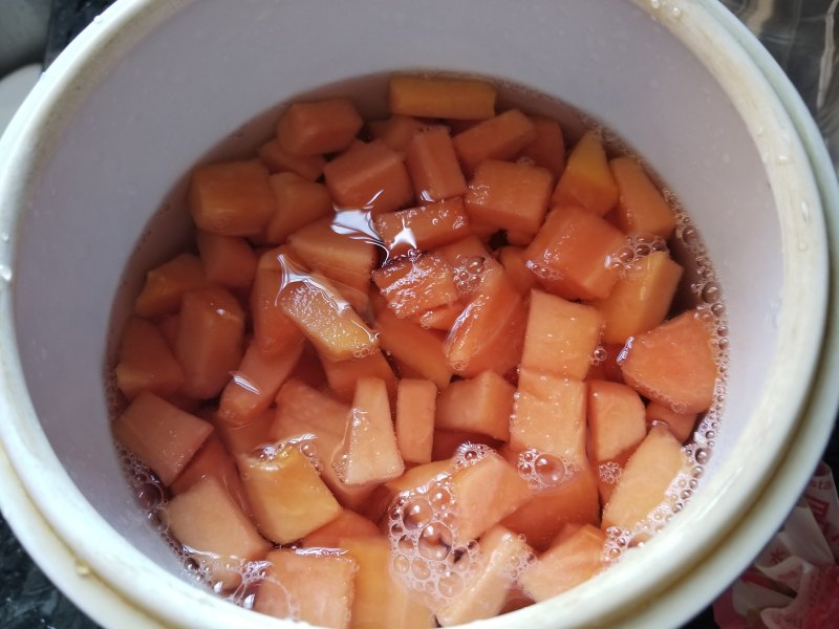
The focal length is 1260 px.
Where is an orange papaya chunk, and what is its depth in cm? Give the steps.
Pixel: (215, 530)
Endpoints: (185, 492), (240, 581)
Size in pixels = √((240 − 185)² + (581 − 492)²) = 105 px
Real size ≈ 2.7 cm
Depth = focal length × real size / size in pixels = 1260 × 2.7 / 105 = 32.4 cm
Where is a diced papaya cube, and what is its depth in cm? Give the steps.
Pixel: (324, 430)
Endpoints: (287, 381), (361, 507)
Size in pixels = √((361 − 287)² + (507 − 381)²) = 146 px
Real size ≈ 3.9 cm
Depth = focal length × real size / size in pixels = 1260 × 3.9 / 146 = 33.7 cm
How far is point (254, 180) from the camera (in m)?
0.358
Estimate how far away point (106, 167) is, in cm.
31.8
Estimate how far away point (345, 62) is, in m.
0.352
